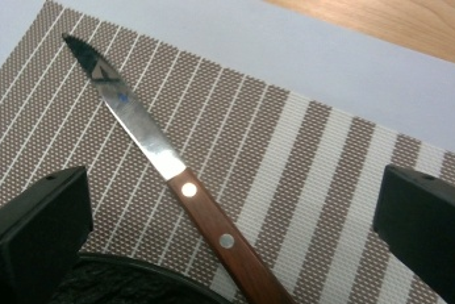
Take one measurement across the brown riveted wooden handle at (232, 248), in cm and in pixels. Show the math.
Real span ≈ 1.3 cm
Edge pixels: (219, 259), (244, 239)
Span in pixels = sqrt((244 - 219)^2 + (259 - 239)^2) = 32 px
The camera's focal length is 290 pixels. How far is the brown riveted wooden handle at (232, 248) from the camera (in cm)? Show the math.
Depth = focal length * real span / span in pixels = 290 * 1.3 / 32 = 11.8 cm
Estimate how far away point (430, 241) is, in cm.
7.1
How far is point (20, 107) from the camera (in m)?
0.152
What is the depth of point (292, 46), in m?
0.156
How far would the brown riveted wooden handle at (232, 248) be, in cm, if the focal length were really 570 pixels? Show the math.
Depth = focal length * real span / span in pixels = 570 * 1.3 / 32 = 23.2 cm
